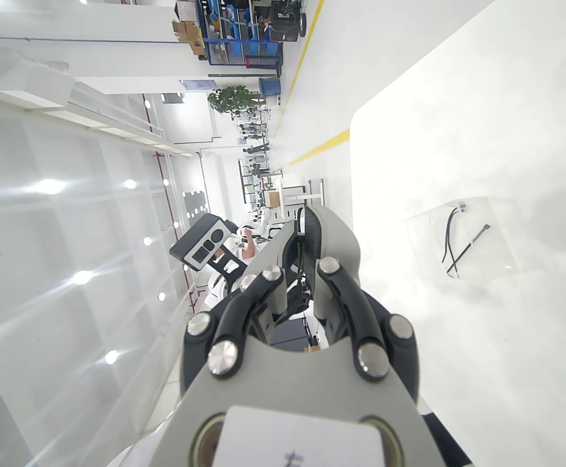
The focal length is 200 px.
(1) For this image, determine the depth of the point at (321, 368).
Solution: 0.056 metres.
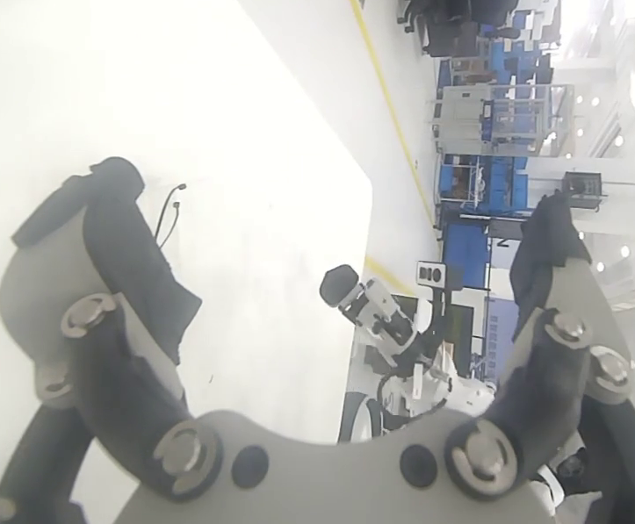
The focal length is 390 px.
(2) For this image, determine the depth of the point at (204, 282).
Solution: 0.420 metres.
